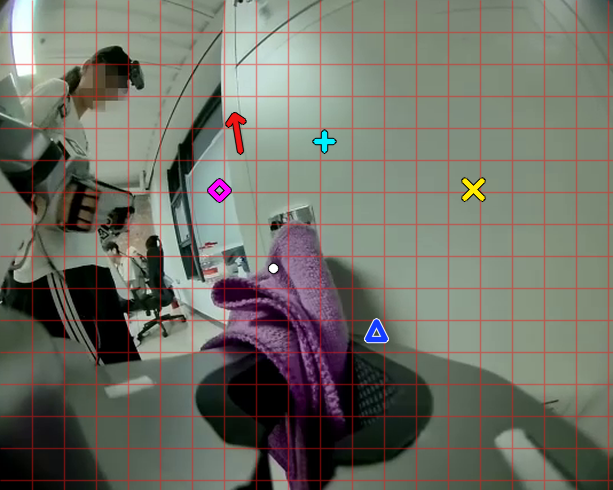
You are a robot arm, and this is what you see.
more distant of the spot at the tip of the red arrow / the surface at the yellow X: spot at the tip of the red arrow
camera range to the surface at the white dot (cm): 10
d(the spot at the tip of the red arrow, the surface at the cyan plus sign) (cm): 12
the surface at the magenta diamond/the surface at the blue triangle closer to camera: surface at the blue triangle
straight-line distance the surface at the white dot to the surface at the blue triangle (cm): 8
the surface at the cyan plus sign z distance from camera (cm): 10
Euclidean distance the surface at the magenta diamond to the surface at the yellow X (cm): 222
